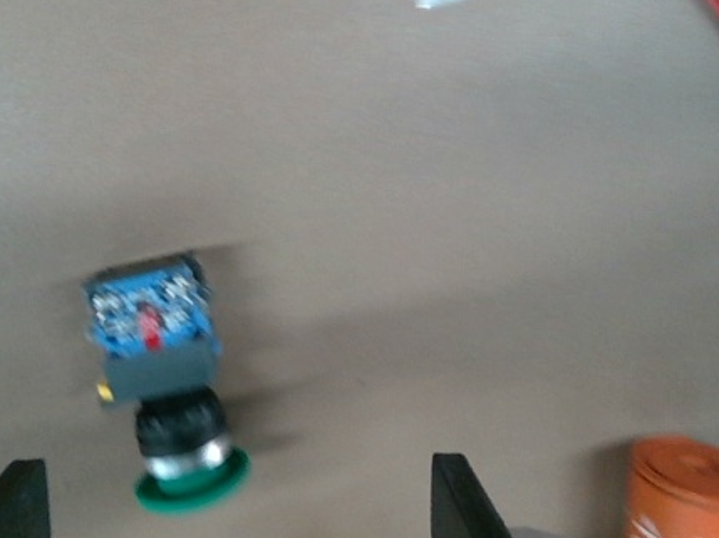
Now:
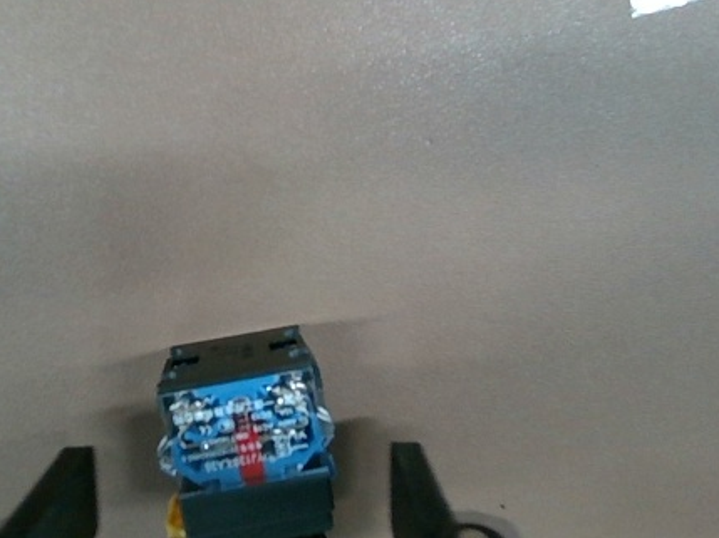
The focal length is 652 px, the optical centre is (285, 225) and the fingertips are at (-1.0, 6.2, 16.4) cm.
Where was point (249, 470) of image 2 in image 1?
[150, 342]
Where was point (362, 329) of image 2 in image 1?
[242, 249]
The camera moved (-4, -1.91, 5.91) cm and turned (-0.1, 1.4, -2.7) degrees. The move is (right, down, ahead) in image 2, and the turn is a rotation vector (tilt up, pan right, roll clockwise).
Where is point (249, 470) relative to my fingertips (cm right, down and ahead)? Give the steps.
Match in image 1: (150, 342)
Lens distortion: small
Without the rotation = (150, 342) rotated by (0.1, -1.4, 2.7) degrees = (128, 335)
Disparity in y = 335 - 470 = -135 px
Pixels from centre = 335 - 225 = 110 px
Depth = (focal length · move down - pixels from centre · move ahead) / disparity = (652 · (-1.91) - 110 · 5.91) / (-135) = (-1245.32 - 650.1) / (-135) = -1895.42 / (-135) = 14.0 cm
Right of the camera = (x - centre x) · depth / focal length = (249 - 285) · 14.0 / 652 = -0.8 cm
Down from the camera = (y - centre y) · depth / focal length = (470 - 225) · 14.0 / 652 = 5.3 cm
From the fingertips = (right, down, depth) - fingertips = (-0.8, 5.3, 14.0) - (-1.0, 6.2, 16.4) = (0.2, -0.9, -2.4) cm
Between the fingers? maybe
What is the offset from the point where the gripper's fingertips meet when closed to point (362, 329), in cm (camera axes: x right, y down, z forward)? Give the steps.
Match in image 1: (242, 249)
Lens distortion: small
Without the rotation = (242, 249) rotated by (0.1, -1.4, 2.7) degrees = (225, 245)
Disparity in x = 225 - 362 = -137 px
Pixels from centre = 225 - 285 = -60 px
Depth = (focal length · move right - pixels from centre · move ahead) / disparity = (652 · (-4) - (-60) · 5.91) / (-137) = (-2608 - (-354.6)) / (-137) = -2253.4 / (-137) = 16.4 cm
Right of the camera = (x - centre x) · depth / focal length = (362 - 285) · 16.4 / 652 = 1.9 cm
Down from the camera = (y - centre y) · depth / focal length = (329 - 225) · 16.4 / 652 = 2.6 cm
From the fingertips = (right, down, depth) - fingertips = (1.9, 2.6, 16.4) - (-1.0, 6.2, 16.4) = (2.9, -3.6, 0.0) cm
Between the fingers? no
